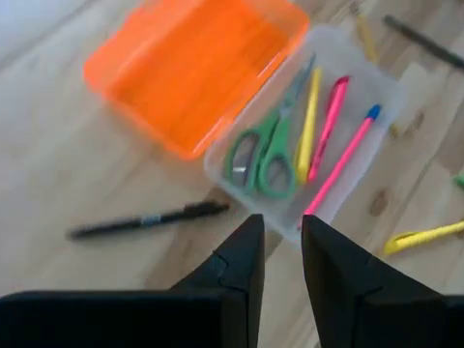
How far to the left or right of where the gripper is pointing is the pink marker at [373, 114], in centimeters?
The left/right gap between the gripper fingers and the pink marker at [373, 114] measures 12 cm right.

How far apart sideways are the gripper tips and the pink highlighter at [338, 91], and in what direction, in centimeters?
For the fingers to line up with the pink highlighter at [338, 91], the hand should shift 8 cm right.

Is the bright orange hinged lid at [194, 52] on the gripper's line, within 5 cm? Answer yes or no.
no

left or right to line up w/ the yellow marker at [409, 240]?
Horizontally, the yellow marker at [409, 240] is offset from the gripper to the right.

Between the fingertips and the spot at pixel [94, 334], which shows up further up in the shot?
The fingertips are further up in the shot.

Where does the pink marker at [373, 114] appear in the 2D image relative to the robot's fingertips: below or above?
The pink marker at [373, 114] appears above the robot's fingertips in the 2D image.

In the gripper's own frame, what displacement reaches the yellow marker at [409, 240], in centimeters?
Using the gripper's own axes, the move from the fingertips to the yellow marker at [409, 240] is 16 cm right, 13 cm down and 20 cm forward.

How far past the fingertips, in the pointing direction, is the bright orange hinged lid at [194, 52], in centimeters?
Along where the gripper points, the separation between its tips and the bright orange hinged lid at [194, 52] is 27 cm.

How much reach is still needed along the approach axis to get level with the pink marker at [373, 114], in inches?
For the fingertips to be even with the pink marker at [373, 114], the arm must advance 11 in.

